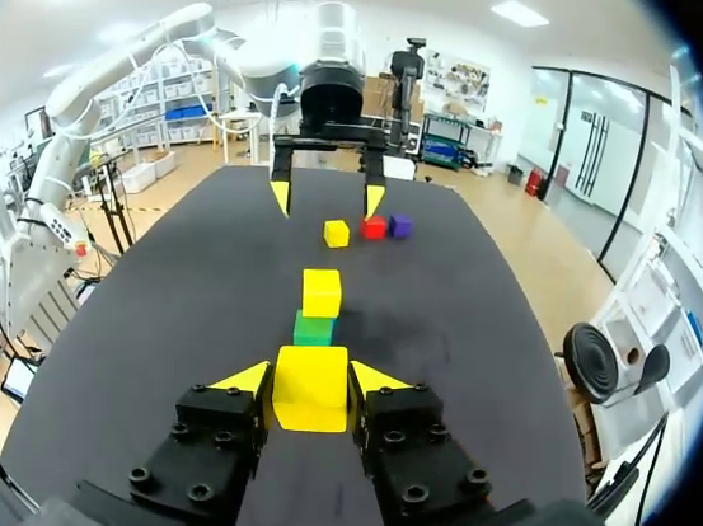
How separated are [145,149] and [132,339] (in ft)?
17.44

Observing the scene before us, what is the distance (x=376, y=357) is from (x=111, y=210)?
1656mm

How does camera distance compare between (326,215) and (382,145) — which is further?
(326,215)

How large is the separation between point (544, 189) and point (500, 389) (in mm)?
4696

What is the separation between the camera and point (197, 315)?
27.5cm

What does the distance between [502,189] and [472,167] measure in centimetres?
76.0

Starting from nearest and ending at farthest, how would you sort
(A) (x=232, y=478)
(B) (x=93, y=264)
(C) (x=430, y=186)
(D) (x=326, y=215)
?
(A) (x=232, y=478) → (D) (x=326, y=215) → (C) (x=430, y=186) → (B) (x=93, y=264)

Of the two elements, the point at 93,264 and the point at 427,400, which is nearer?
the point at 427,400

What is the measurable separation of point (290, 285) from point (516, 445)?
33.5cm

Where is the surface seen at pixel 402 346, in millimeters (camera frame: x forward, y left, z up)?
(285, -58, -92)

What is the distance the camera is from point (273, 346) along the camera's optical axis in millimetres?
263

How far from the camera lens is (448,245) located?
0.47 metres

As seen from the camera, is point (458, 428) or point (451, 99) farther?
point (451, 99)

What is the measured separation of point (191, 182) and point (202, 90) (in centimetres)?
215.7

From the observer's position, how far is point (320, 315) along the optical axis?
0.745 feet

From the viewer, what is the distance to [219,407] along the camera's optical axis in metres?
0.06

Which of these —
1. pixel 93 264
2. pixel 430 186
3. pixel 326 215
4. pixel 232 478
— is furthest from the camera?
pixel 93 264

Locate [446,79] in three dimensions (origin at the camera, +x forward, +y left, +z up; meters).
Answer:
(3.495, -1.677, 3.018)

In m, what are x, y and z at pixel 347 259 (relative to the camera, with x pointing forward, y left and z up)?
(0.398, 0.006, 0.005)

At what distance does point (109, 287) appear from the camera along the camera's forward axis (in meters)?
0.27

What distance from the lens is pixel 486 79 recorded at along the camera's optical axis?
11.005ft

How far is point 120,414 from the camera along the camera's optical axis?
15.4 cm

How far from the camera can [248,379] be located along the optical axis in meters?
0.08
